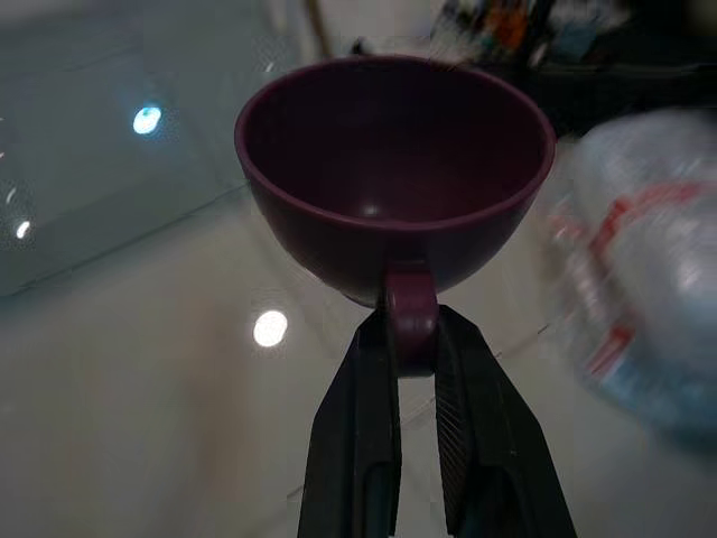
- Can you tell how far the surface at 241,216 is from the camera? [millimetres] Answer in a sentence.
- It's about 851mm away.
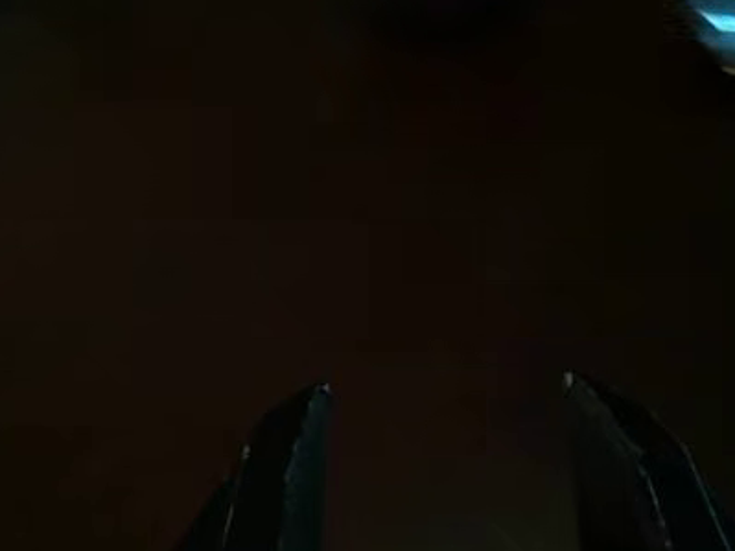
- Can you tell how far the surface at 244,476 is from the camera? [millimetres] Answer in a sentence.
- It's about 81mm away.
